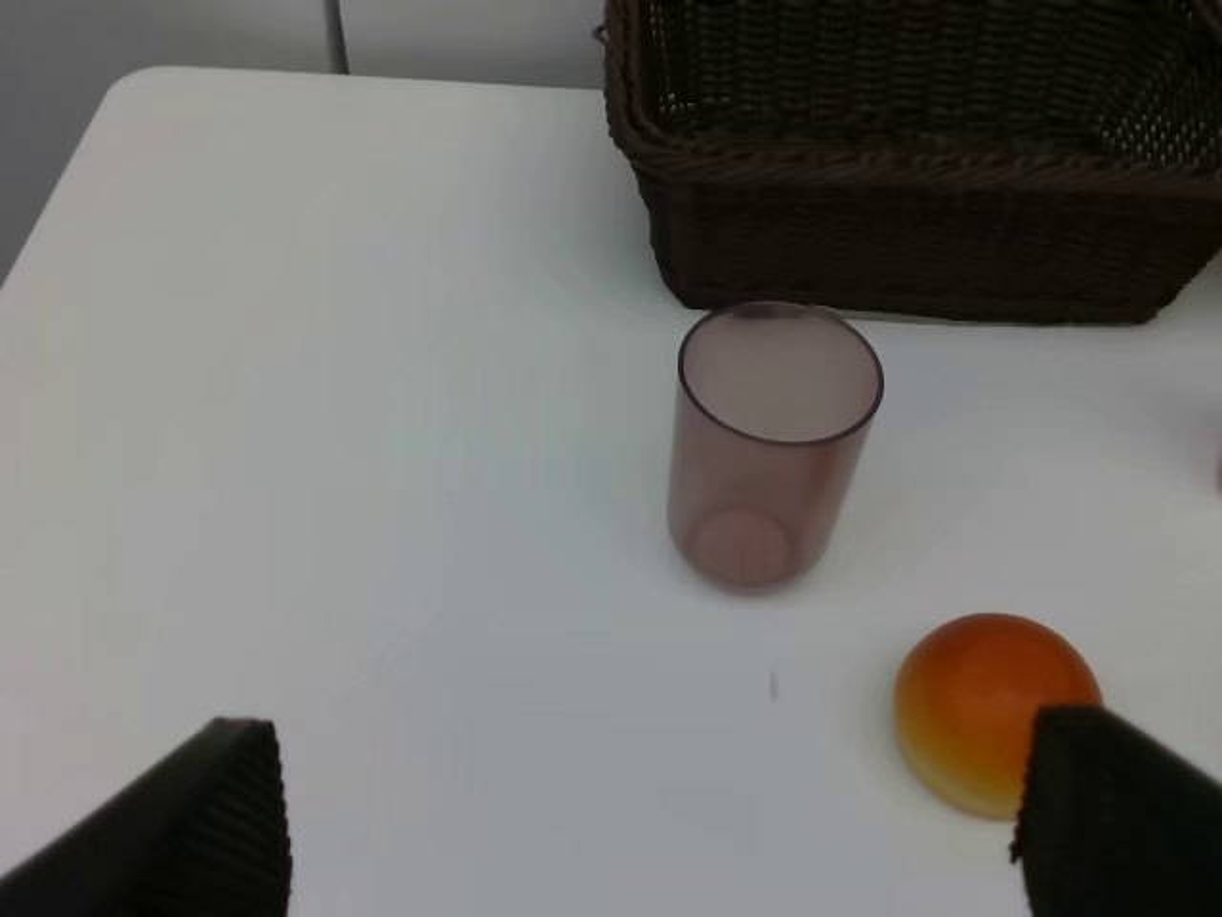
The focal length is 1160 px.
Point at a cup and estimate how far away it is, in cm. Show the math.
Location: (778, 400)
Opposite edges: (766, 587), (785, 305)
Apparent size = sqrt((785 - 766)**2 + (587 - 305)**2) = 283 px
True size ~ 10.7 cm
Distance from the camera = focal length * true size / apparent size = 1160 * 10.7 / 283 = 43.9 cm
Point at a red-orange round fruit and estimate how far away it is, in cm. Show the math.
Location: (974, 682)
Opposite edges: (925, 782), (1043, 627)
Apparent size = sqrt((1043 - 925)**2 + (782 - 627)**2) = 195 px
True size ~ 6.7 cm
Distance from the camera = focal length * true size / apparent size = 1160 * 6.7 / 195 = 39.9 cm
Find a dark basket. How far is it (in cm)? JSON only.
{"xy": [978, 161], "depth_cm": 47.0}
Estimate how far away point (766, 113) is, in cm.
64.5
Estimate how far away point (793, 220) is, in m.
0.495
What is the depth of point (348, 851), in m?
0.385
